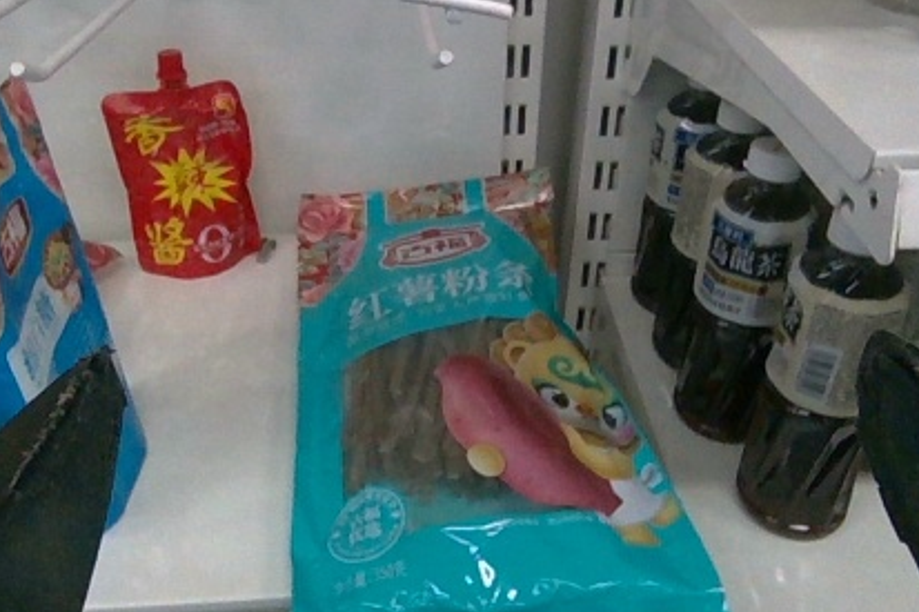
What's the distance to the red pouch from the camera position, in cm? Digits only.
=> 64
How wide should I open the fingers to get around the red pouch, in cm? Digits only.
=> 9
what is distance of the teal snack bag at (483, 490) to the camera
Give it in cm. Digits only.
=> 44
